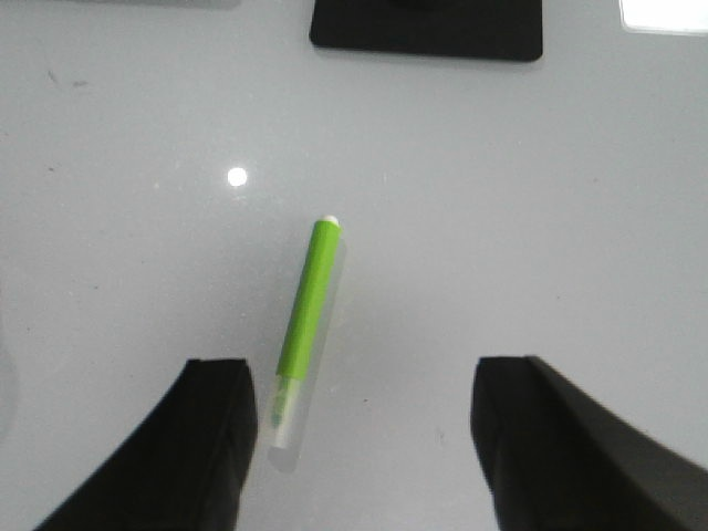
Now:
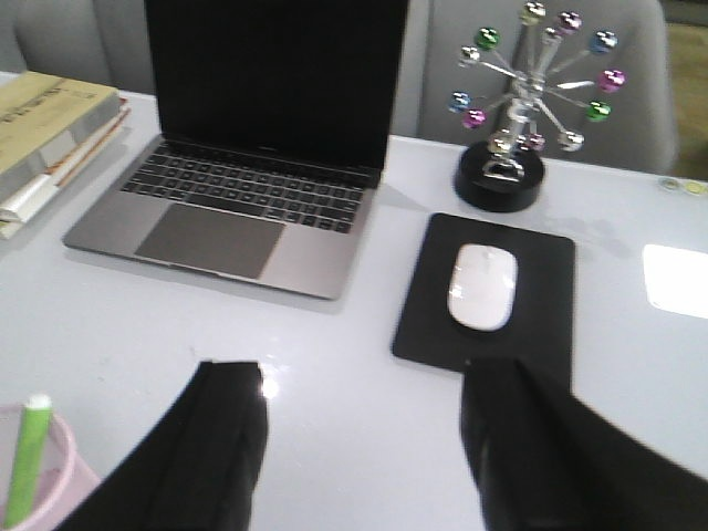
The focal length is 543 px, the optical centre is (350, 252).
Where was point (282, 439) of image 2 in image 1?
[188, 164]
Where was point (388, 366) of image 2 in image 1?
[313, 63]
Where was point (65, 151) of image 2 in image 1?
out of view
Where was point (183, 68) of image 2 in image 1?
out of view
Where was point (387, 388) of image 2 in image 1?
[311, 87]
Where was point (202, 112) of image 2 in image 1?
out of view
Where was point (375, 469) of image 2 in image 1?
[306, 179]
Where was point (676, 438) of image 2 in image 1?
[667, 86]
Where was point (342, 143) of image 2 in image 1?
out of view
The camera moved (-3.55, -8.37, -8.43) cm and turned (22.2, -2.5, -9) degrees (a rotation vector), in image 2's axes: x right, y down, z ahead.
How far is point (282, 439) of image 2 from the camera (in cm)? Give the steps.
Same point in image 1: (188, 164)
Lens distortion: small
With the camera's turn undone = (188, 164) rotated by (-22.2, 2.5, 9) degrees = (212, 354)
Parallax in y = 354 − 439 = -85 px
Pixels from centre = 354 − 252 = 102 px
Depth = (focal length × move down − pixels from centre × move ahead) / parallax = (543 × (-8.37) − 102 × (-8.43)) / (-85) = (-4544.91 − (-859.86)) / (-85) = -3685.05 / (-85) = 43.4 cm
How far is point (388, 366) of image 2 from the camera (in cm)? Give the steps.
Same point in image 1: (313, 63)
Lens distortion: small
With the camera's turn undone = (313, 63) rotated by (-22.2, 2.5, 9) degrees = (351, 278)
Parallax in y = 278 − 366 = -88 px
Pixels from centre = 278 − 252 = 26 px
Depth = (focal length × move down − pixels from centre × move ahead) / parallax = (543 × (-8.37) − 26 × (-8.43)) / (-88) = (-4544.91 − (-219.18)) / (-88) = -4325.73 / (-88) = 49.2 cm
